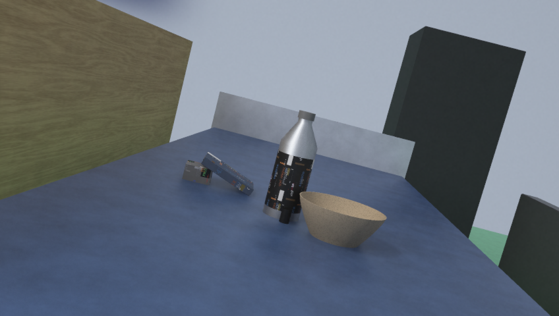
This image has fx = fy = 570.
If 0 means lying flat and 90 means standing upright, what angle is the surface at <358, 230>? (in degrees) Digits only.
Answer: 62
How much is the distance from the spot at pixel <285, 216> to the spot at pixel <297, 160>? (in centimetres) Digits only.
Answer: 9.8
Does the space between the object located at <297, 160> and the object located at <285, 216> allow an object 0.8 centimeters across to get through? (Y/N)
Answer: N.
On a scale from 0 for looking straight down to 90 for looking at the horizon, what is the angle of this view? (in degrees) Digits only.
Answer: 83
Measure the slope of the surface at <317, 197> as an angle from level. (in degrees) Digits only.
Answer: 68
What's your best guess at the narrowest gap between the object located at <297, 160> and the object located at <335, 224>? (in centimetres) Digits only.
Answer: 0.9
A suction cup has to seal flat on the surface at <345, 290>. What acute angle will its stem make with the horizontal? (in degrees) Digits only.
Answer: 90
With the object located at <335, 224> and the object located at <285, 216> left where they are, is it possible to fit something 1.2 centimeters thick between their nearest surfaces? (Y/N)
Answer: Y.
